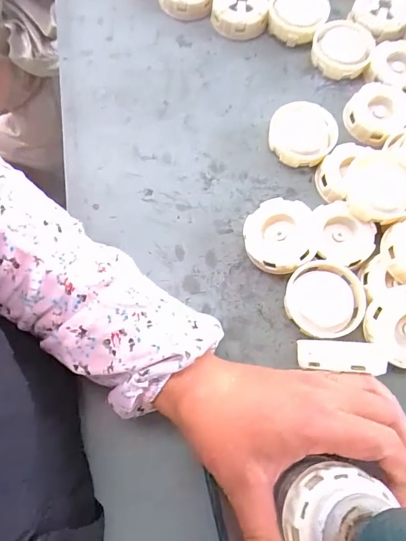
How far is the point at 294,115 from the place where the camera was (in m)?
0.374

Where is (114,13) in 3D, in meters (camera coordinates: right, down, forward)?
(-0.099, -0.288, 0.434)

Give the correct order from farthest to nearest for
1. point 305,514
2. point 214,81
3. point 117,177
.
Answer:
point 214,81
point 117,177
point 305,514

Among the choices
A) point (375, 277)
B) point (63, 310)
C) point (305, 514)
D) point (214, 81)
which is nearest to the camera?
point (305, 514)

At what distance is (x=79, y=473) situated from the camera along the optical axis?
263 mm

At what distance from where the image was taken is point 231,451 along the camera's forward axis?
22.2 centimetres

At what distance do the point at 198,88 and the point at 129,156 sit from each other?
108 millimetres

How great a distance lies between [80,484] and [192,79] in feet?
1.243

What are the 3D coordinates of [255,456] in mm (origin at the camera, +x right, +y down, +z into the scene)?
(30, 106, 220)

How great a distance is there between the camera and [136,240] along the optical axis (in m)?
0.343

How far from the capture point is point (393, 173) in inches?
13.04

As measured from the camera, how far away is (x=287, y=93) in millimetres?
414

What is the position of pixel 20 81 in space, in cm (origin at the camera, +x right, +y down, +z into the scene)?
(-28.5, -29.5, 60.4)

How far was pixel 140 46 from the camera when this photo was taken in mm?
414

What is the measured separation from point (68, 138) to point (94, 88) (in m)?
0.057

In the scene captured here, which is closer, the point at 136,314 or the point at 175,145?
the point at 136,314

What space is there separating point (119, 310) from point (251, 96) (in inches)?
11.11

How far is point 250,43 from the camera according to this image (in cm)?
43.1

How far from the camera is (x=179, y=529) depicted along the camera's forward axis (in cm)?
29.3

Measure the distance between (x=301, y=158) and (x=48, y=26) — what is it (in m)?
0.421

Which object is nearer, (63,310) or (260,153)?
(63,310)

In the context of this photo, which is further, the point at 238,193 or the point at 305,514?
the point at 238,193

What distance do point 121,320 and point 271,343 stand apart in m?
0.135
